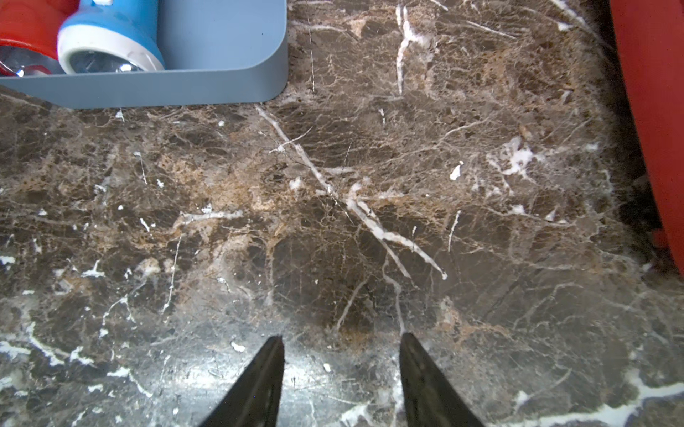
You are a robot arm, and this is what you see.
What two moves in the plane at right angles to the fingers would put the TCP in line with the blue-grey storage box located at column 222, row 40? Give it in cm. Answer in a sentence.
To face the blue-grey storage box head-on, the hand should translate 9.1 centimeters to the left and 11.5 centimeters up.
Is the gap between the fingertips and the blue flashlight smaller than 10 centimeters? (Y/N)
N
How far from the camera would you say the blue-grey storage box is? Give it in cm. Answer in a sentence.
The estimated depth of the blue-grey storage box from the camera is 18.0 centimeters.
